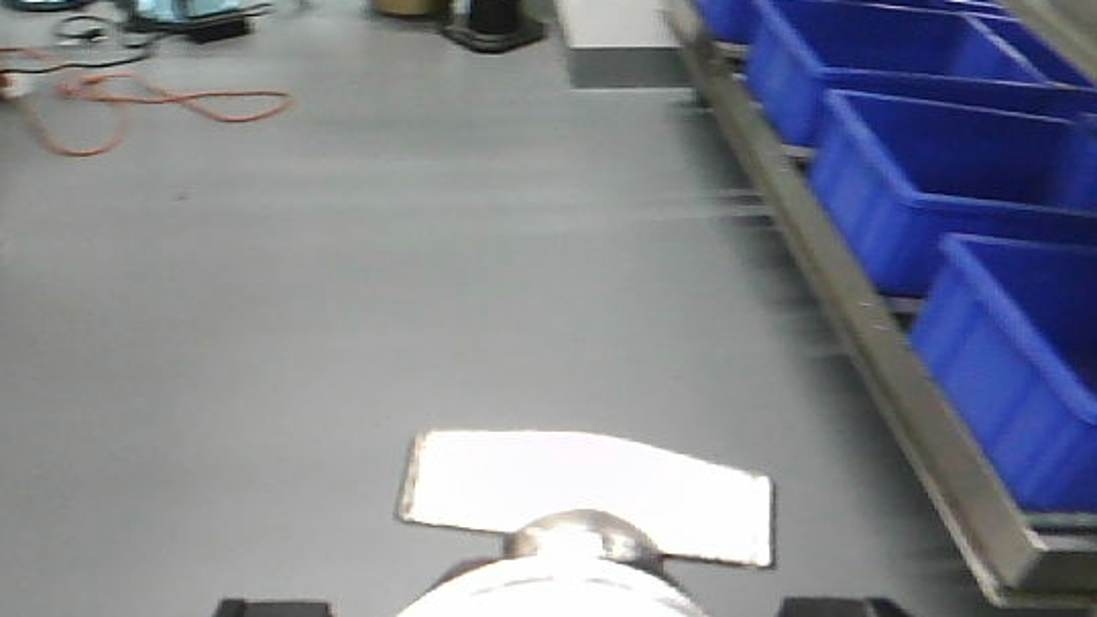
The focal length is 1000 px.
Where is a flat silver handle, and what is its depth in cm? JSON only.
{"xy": [583, 495], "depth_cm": 25.4}
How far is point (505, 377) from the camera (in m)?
1.862
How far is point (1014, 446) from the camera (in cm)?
122.0
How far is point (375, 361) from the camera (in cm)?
187.0
